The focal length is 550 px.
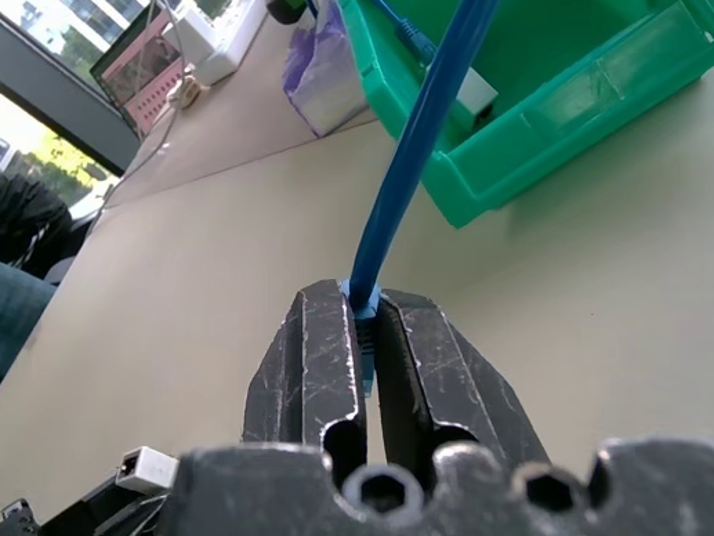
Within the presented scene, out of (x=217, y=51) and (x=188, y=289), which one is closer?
(x=188, y=289)

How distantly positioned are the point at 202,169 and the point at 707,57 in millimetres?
444

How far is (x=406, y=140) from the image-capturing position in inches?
3.28

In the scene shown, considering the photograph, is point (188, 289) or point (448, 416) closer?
point (448, 416)

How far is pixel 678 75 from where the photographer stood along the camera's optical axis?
0.201 m

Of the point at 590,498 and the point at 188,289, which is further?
the point at 188,289

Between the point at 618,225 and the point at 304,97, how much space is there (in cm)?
24.4

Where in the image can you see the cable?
[424,140]

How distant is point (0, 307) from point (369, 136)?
545mm

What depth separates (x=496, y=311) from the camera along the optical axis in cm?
21.5

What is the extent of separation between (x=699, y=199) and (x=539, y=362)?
74 mm

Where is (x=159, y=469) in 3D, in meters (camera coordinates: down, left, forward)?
(0.104, 0.102, 0.270)

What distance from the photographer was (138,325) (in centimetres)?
43.8

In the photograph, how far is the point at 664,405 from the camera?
0.160 m

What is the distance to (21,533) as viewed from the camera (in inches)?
9.21

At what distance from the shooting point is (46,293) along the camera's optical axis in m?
0.692

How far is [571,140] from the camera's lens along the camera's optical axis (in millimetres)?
215

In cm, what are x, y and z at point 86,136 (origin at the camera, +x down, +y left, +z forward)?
(-26.4, 54.1, 106.3)
